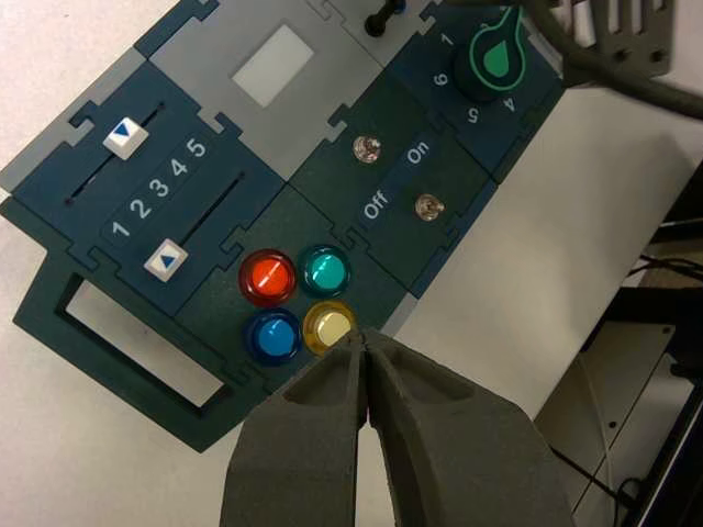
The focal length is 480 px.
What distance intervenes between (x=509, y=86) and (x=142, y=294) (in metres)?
0.256

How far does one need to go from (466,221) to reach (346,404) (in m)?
0.246

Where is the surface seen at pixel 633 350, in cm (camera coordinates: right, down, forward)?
(37.1, 11.5, 63.8)

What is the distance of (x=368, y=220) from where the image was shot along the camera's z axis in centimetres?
29.2

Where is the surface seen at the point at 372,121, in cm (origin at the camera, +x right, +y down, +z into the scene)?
(1.3, -8.8, 29.7)

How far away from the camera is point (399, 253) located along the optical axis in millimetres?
299

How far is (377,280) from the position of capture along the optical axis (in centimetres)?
29.3

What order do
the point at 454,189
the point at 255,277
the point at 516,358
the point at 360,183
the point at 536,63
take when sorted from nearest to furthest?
the point at 255,277, the point at 360,183, the point at 454,189, the point at 536,63, the point at 516,358

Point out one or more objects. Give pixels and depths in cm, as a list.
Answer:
- knob [493, 60]: 30.6 cm
- round yellow push button [327, 326]: 27.2 cm

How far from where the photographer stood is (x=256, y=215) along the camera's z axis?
0.268 meters

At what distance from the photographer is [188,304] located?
0.827 feet

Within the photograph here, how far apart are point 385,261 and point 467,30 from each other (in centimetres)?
17.0

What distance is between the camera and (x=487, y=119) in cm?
32.6

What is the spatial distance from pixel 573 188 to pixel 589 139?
0.173ft

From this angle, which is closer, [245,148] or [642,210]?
[245,148]

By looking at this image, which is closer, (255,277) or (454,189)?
(255,277)

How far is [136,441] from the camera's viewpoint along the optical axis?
1.042 feet

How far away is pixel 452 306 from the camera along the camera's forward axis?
0.412 meters
